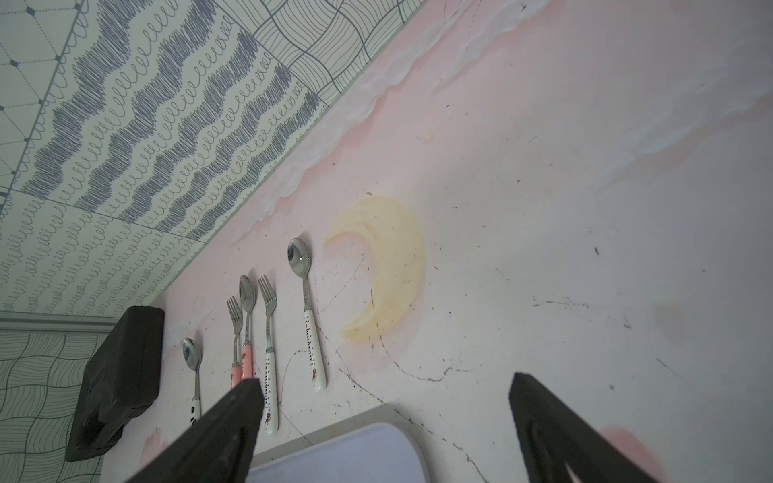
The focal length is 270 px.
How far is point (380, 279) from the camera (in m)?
0.280
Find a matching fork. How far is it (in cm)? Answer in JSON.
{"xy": [269, 296], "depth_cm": 38.6}
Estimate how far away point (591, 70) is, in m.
0.217
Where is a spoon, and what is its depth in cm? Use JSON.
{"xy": [299, 257], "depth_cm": 34.9}
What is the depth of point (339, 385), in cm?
27.3
